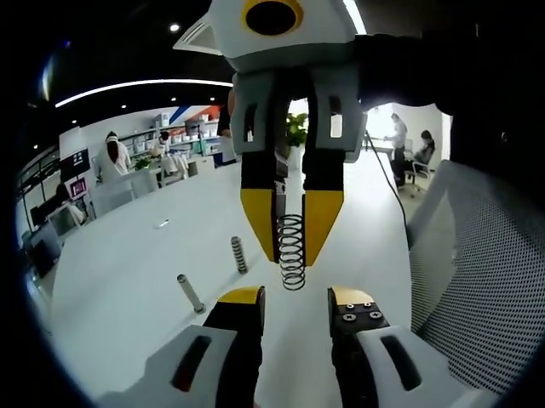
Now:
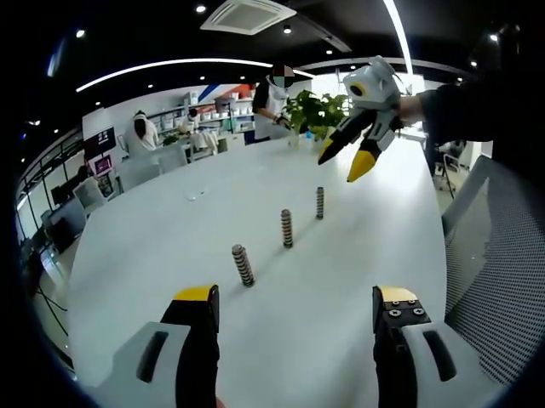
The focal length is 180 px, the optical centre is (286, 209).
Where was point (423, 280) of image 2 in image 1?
[387, 296]
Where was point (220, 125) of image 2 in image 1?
[190, 148]
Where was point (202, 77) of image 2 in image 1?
[173, 99]
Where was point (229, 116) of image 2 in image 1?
[199, 138]
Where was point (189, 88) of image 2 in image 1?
[160, 110]
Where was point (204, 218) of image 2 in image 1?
[167, 245]
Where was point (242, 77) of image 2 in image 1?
[212, 99]
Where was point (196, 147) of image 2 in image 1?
[166, 171]
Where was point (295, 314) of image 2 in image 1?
hidden
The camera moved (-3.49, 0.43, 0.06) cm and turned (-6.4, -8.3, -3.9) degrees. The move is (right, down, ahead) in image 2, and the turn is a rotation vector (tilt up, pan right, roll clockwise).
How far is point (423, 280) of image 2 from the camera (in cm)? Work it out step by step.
Match in image 1: (387, 296)
Lens distortion: too large to triangulate
Depth by eye ≈ 17.2 cm
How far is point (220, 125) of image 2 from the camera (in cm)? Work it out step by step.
Match in image 1: (190, 148)
Lens distortion: too large to triangulate
Depth by eye ≈ 346.9 cm
